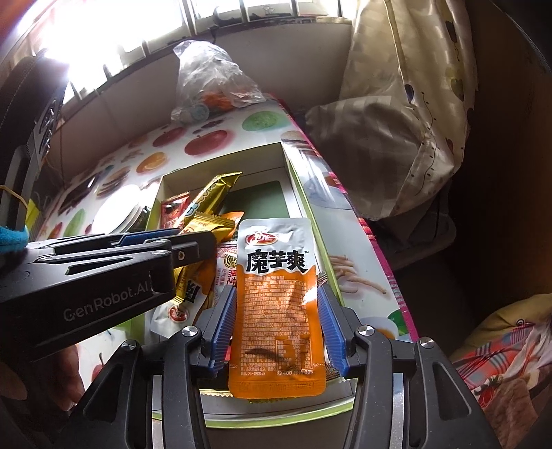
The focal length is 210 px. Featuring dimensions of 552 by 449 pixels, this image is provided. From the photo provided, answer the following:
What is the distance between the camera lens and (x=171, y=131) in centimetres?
42.1

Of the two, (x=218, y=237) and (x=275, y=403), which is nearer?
(x=275, y=403)

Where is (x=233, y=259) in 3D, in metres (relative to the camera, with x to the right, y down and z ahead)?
(-0.029, 0.017, 0.144)

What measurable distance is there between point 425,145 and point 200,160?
46.8 centimetres

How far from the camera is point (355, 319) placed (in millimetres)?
85

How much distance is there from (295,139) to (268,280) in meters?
0.23

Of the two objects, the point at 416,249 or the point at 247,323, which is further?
the point at 416,249

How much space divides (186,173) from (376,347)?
0.24 meters

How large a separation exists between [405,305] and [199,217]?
18.0 centimetres

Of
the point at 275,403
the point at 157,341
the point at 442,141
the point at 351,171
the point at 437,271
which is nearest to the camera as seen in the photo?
the point at 275,403

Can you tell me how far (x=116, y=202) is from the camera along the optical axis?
0.573 feet

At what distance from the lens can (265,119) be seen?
34.7 centimetres

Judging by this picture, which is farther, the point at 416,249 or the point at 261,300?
the point at 416,249

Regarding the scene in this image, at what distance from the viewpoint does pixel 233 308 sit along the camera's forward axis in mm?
108

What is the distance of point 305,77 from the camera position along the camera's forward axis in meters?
0.48

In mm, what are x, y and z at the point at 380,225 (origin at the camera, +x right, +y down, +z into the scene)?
(270, -25, 498)

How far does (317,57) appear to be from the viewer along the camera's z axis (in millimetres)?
437

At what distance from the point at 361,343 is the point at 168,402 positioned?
0.07 metres

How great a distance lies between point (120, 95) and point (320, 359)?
28.56 inches

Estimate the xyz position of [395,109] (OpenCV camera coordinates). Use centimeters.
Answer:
(27.5, -28.7, 36.6)

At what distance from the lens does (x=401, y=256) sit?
0.51m

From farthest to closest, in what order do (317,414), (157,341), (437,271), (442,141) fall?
(437,271), (442,141), (157,341), (317,414)

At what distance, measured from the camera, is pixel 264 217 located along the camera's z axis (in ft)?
0.66
